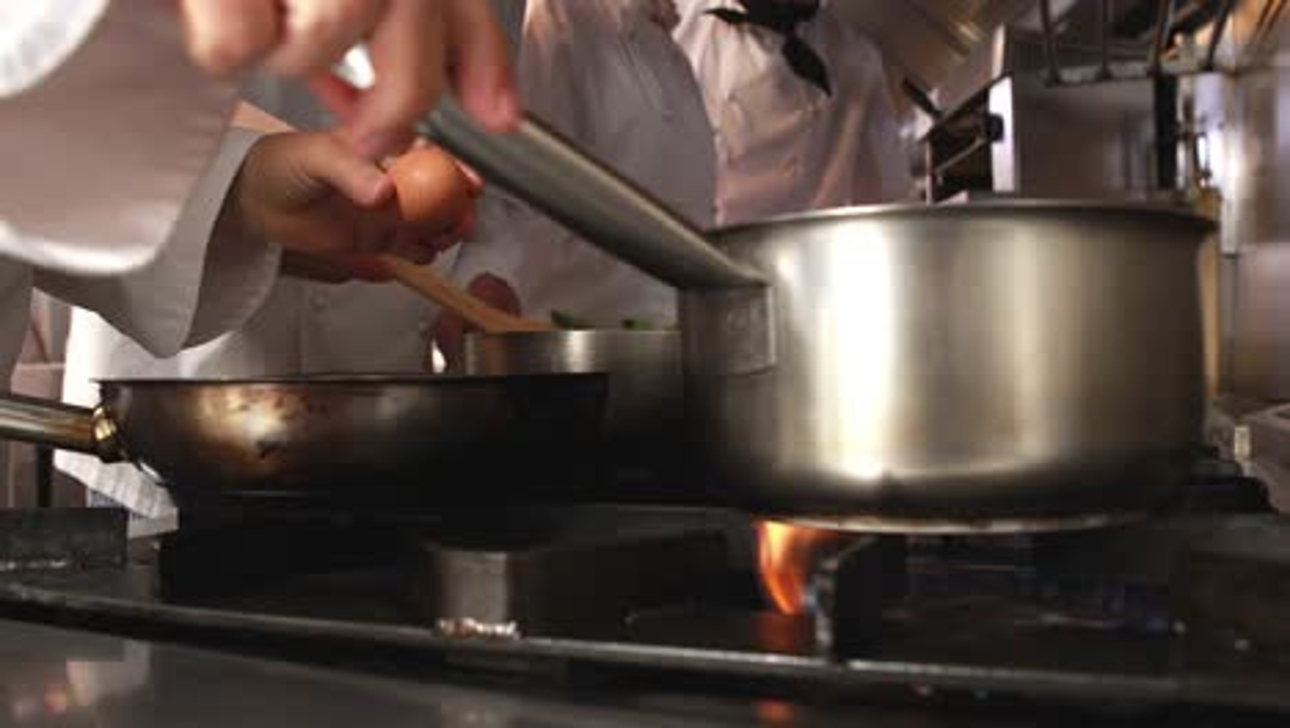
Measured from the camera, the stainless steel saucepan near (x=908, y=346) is 0.746 meters away.
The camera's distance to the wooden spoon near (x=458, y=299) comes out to 1.193 meters.
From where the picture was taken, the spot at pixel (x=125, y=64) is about 0.791 meters away.
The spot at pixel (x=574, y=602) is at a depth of 0.766 meters.
